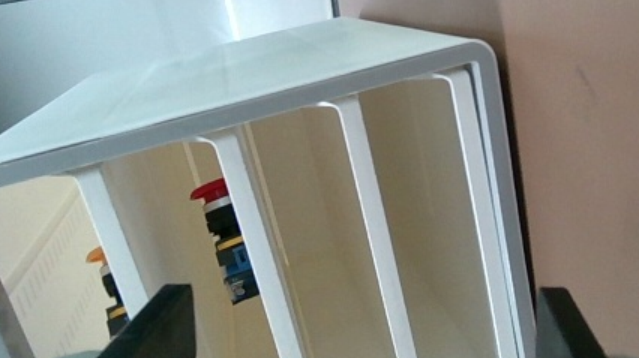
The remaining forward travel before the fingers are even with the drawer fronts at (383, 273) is 6.8 inches.
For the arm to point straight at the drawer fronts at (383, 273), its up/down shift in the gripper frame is 2.2 inches down.
